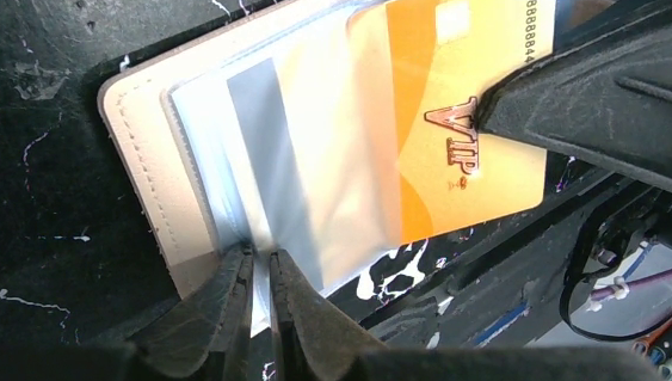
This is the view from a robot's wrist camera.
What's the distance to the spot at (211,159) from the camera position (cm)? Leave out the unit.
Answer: 12.1
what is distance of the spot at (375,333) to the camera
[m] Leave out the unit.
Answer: 0.243
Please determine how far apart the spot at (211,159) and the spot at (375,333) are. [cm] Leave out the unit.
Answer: 15.0
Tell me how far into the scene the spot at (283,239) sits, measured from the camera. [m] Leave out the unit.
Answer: 0.150
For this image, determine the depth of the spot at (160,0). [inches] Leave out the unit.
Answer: 3.9
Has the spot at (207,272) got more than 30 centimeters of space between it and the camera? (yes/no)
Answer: No.
